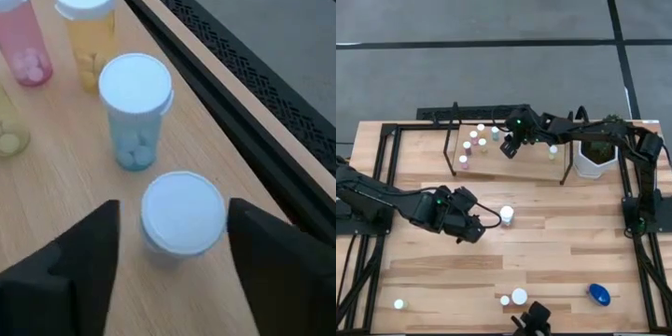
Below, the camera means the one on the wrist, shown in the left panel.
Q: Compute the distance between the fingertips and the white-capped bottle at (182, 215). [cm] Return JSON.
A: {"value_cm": 1.0}
